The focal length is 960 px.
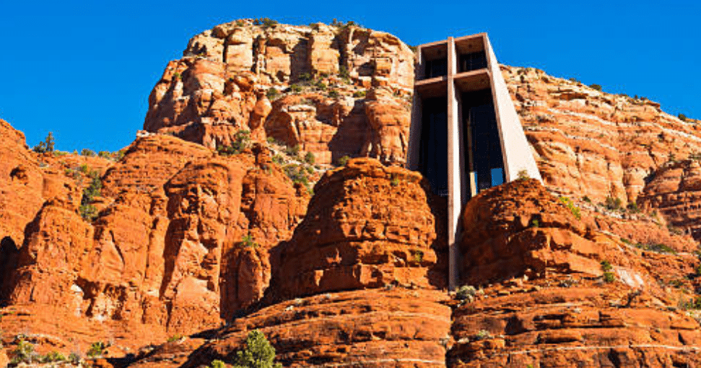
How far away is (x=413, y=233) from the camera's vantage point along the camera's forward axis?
54719mm

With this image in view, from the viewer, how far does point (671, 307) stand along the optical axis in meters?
46.7

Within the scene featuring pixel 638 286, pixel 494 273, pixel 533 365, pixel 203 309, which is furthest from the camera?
pixel 203 309

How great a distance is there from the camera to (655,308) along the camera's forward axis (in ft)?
143

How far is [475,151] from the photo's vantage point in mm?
65408

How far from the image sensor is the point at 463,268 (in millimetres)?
53991

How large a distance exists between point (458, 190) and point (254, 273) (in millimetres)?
23028

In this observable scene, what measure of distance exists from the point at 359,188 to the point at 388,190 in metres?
1.83

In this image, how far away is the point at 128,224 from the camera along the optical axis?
249ft

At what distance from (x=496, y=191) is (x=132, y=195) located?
35564 mm

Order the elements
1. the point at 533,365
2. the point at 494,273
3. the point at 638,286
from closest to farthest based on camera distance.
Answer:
the point at 533,365 < the point at 494,273 < the point at 638,286

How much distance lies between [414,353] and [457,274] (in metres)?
11.7

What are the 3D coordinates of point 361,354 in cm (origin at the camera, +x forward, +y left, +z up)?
(4313, -49, -769)

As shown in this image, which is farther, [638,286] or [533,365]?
[638,286]

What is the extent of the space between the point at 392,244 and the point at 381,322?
9.14 metres

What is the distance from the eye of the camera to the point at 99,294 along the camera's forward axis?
71010mm

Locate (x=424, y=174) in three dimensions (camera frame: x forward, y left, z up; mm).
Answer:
(67461, -5195, 688)

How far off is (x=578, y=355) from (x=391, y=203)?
17.8 meters

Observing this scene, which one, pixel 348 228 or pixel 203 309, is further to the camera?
pixel 203 309

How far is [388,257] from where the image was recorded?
52.1 meters

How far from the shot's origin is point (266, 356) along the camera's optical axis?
144ft

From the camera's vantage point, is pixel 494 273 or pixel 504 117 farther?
pixel 504 117

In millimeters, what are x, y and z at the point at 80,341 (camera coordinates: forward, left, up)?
(64586, 18247, -10661)
